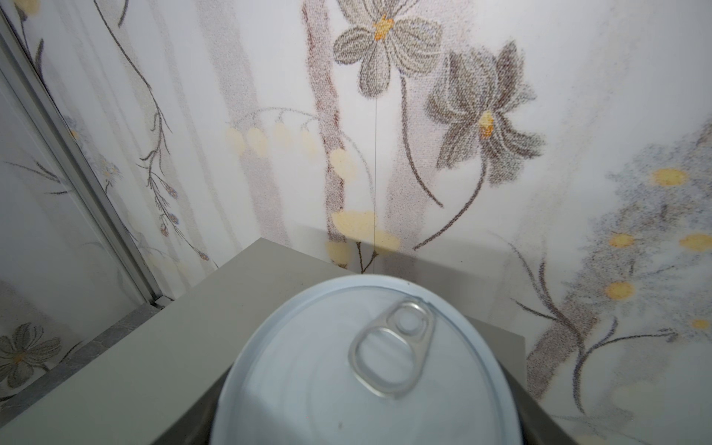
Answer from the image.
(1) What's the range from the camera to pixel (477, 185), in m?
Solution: Approximately 0.230 meters
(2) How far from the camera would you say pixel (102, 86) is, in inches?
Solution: Approximately 14.6 inches
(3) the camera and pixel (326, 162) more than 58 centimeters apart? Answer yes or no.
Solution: No
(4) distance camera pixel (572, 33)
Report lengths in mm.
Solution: Approximately 163 millimeters
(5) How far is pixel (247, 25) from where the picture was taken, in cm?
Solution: Approximately 24.7 centimeters
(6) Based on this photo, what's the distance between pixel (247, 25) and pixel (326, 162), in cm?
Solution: Approximately 14.4 centimeters
